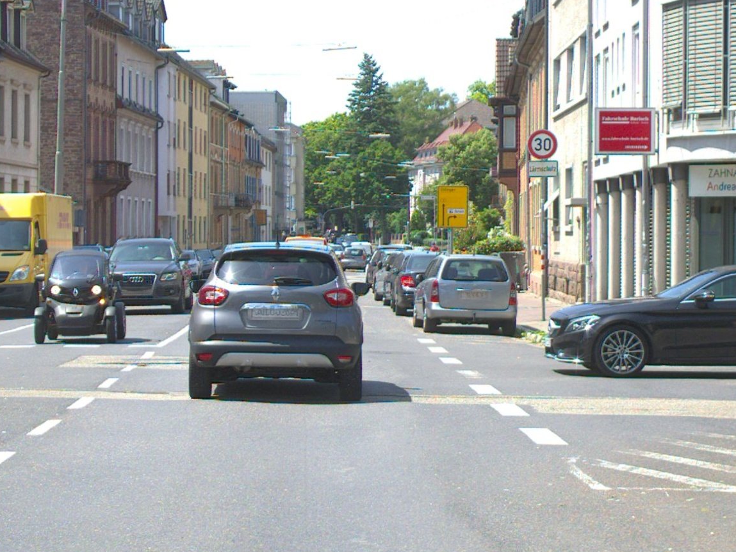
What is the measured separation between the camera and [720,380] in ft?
83.0

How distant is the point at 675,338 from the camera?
1063 inches

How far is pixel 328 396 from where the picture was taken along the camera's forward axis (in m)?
21.9

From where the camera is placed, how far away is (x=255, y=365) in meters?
21.3

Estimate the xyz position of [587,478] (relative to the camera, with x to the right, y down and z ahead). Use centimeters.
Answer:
(144, 132, 1444)

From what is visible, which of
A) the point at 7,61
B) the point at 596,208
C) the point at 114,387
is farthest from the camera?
the point at 7,61

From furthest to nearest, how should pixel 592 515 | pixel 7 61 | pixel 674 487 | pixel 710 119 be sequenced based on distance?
1. pixel 7 61
2. pixel 710 119
3. pixel 674 487
4. pixel 592 515

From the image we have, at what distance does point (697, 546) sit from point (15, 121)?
220 ft

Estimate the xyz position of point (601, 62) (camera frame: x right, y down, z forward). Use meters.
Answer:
(5.49, -4.98, 51.73)

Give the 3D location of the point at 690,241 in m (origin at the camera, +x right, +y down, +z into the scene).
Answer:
(5.27, -0.57, 36.02)

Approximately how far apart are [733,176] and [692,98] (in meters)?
1.46

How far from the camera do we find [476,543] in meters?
11.1

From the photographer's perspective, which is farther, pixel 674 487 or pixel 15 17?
pixel 15 17

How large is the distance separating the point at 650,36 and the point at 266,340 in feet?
71.2

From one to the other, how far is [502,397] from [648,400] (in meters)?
1.46

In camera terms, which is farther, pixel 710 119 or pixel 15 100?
pixel 15 100

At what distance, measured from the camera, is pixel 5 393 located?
2130 centimetres

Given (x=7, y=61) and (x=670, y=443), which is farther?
(x=7, y=61)

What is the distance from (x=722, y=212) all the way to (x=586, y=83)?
64.7 feet

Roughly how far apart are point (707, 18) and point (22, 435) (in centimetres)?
2066

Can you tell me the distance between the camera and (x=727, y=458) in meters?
16.1

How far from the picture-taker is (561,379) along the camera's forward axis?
985 inches

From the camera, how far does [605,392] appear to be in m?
23.0
